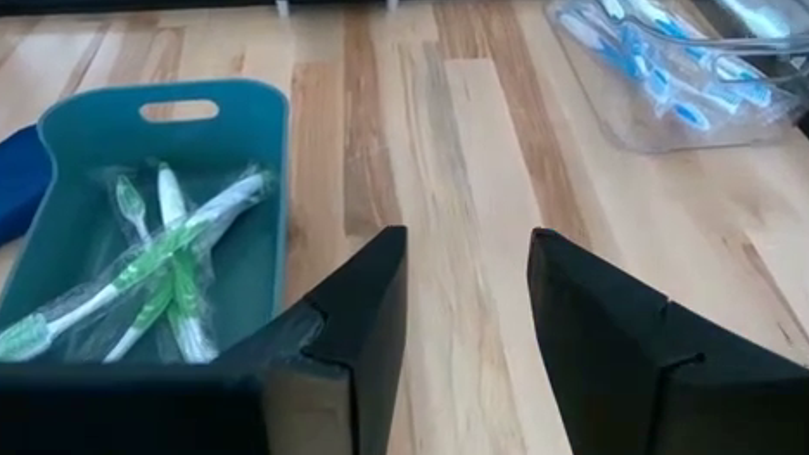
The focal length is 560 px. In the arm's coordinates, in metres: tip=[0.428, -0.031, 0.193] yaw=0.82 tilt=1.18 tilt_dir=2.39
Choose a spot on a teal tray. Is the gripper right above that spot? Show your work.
Teal tray: pixel (99, 135)
Spot straight below the gripper: below the picture
Offset right in the picture ≈ -0.207 m
Offset up in the picture ≈ 0.193 m
Picture right, in the arm's axes = (cos(yaw), sin(yaw)) = (cos(0.82), sin(0.82)) = (0.682, 0.731)
Picture up, in the arm's axes = (-sin(yaw), cos(yaw)) = (-0.731, 0.682)
Move = offset right · picture right + offset up · picture up = -0.207 · (0.682, 0.731) + 0.193 · (-0.731, 0.682) = (-0.282, -0.020) m
Target = tip + move = (0.428, -0.031) + (-0.282, -0.020) = (0.146, -0.051) m
Distance to move = √((-0.282)² + (-0.020)²) = 0.283 m
Lined up (within 0.02 m)? 0.283 ≥ 0.02, so no
